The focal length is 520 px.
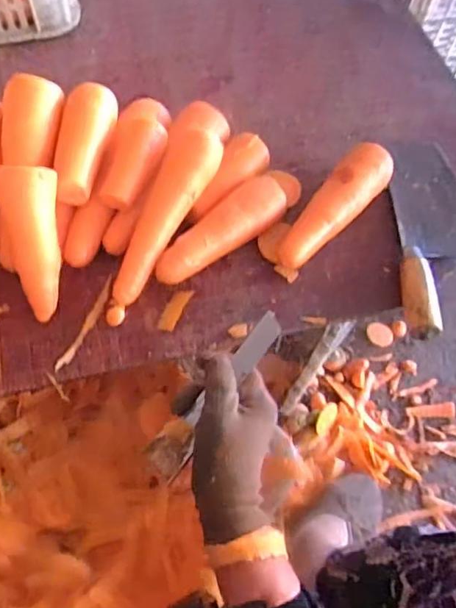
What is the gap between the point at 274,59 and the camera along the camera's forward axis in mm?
699

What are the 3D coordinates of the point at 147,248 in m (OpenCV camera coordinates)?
(-0.081, -0.055, 0.514)

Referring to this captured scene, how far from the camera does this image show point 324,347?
59.7 centimetres

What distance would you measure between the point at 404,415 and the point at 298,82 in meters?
0.53

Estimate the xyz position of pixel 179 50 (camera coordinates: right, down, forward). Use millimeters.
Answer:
(-66, -337, 696)

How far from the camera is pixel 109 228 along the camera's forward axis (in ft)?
1.75

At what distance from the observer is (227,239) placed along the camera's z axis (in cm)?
52.9

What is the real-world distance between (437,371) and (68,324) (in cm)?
63.2

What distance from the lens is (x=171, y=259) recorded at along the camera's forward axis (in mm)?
516

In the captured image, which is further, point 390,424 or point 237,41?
point 390,424

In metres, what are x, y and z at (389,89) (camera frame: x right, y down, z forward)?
(0.207, -0.277, 0.691)

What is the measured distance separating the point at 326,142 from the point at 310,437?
0.43 meters

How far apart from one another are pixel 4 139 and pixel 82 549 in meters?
0.42

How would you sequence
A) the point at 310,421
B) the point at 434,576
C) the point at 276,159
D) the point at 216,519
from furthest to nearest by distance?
the point at 310,421 > the point at 276,159 > the point at 434,576 > the point at 216,519

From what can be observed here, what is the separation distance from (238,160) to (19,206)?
23.5cm

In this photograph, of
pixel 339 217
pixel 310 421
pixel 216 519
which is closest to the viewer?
pixel 216 519

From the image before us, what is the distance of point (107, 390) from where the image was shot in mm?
583

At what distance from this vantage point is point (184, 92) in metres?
0.66

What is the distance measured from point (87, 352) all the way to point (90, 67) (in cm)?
40.6

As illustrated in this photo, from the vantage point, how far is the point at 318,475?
0.77m

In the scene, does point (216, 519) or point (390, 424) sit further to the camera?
point (390, 424)

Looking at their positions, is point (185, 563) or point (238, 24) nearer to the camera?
point (185, 563)

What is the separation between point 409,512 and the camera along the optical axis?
2.505ft
